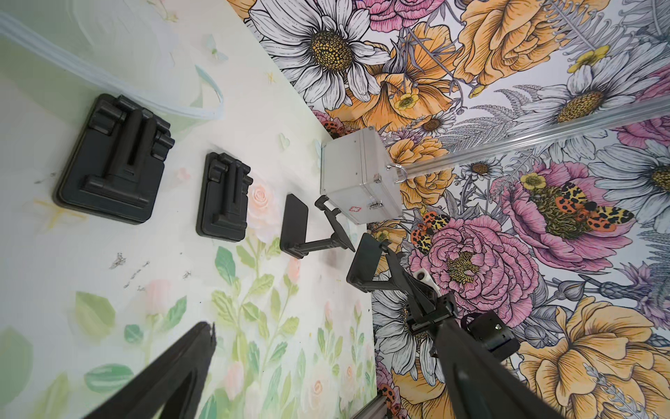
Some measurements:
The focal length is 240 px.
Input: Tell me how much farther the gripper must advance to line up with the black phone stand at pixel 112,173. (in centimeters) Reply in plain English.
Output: Along the gripper's pointing direction, the black phone stand at pixel 112,173 lies ahead of the fingertips by 14.0 cm.
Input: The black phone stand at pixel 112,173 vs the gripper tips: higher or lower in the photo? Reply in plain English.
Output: In the photo, the black phone stand at pixel 112,173 appears higher than the gripper tips.
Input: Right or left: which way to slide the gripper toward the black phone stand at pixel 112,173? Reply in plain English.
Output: The lateral correction needed for the black phone stand at pixel 112,173 is to the left.
